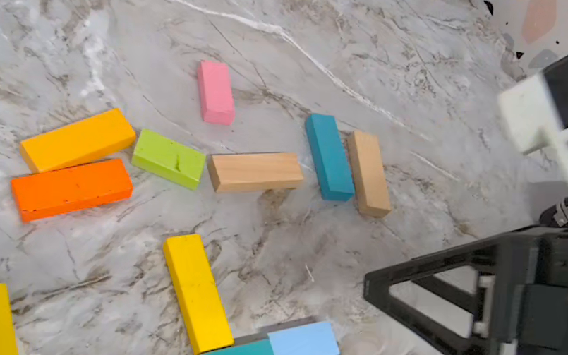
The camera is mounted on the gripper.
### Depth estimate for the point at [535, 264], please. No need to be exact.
Roughly 230 mm

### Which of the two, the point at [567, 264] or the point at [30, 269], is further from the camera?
The point at [30, 269]

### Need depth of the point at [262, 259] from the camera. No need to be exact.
Roughly 416 mm

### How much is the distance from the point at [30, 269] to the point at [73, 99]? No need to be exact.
Roughly 158 mm

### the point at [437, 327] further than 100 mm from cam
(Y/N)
Y

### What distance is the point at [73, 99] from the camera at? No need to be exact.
Roughly 416 mm

